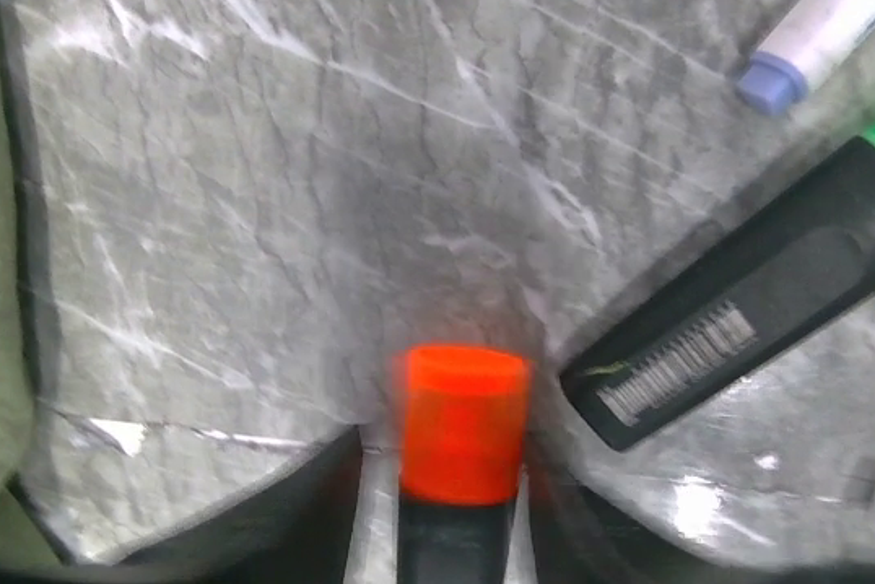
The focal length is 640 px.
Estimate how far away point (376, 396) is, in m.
0.153
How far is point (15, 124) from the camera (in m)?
0.140
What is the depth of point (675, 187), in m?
0.130
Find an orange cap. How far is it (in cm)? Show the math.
Pixel: (464, 391)
Opposite edges: (463, 505), (466, 347)
Apparent size = sqrt((466 - 463)^2 + (505 - 347)^2) = 158 px
True size: about 3.4 cm
Distance from the camera = focal length * true size / apparent size = 640 * 3.4 / 158 = 13.8 cm
